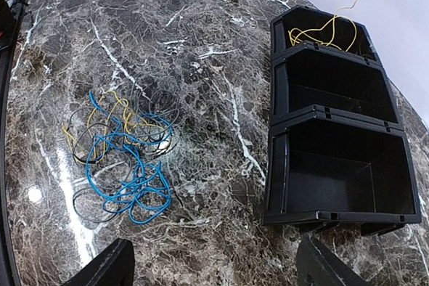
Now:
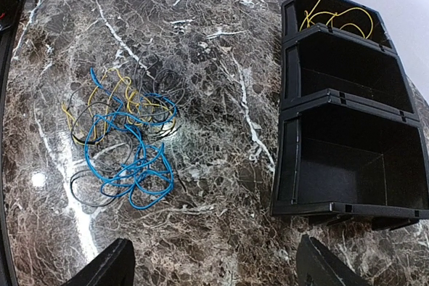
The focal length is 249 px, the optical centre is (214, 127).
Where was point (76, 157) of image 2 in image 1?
[77, 175]
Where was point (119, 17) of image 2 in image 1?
[114, 38]
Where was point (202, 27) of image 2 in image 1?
[194, 47]
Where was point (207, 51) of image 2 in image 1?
[200, 71]
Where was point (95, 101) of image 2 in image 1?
[94, 121]
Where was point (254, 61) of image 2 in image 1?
[244, 79]
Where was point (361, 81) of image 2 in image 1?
[349, 94]
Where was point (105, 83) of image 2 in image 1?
[103, 103]
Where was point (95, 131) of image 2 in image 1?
[95, 151]
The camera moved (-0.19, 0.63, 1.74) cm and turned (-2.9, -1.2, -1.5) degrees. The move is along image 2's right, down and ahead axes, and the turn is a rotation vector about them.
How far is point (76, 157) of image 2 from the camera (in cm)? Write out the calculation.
Same point in image 1: (77, 175)
Lens distortion: too large to triangulate
Estimated depth ≈ 26.4 cm
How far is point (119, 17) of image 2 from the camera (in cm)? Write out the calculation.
Same point in image 1: (114, 38)
Lens distortion: too large to triangulate
Estimated depth ≈ 39.2 cm
